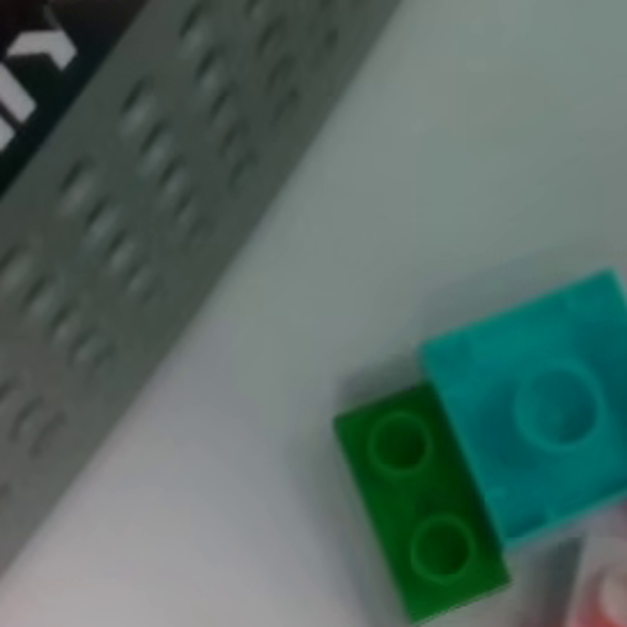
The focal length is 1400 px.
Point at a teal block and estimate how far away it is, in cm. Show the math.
Location: (559, 403)
Endpoints: (517, 309), (603, 505)
Apparent size = √((603 - 517)² + (505 - 309)²) = 214 px
Actual size ≈ 3.0 cm
Depth = focal length × actual size / apparent size = 1400 × 3.0 / 214 = 19.6 cm
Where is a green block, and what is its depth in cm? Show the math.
Location: (426, 511)
Endpoints: (382, 400), (462, 603)
Apparent size = √((462 - 382)² + (603 - 400)²) = 218 px
Actual size ≈ 3.0 cm
Depth = focal length × actual size / apparent size = 1400 × 3.0 / 218 = 19.3 cm
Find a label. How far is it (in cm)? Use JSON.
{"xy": [37, 47], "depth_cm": 11.5}
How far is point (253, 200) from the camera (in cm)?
19.2
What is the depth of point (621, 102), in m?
0.224
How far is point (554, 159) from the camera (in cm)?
22.0
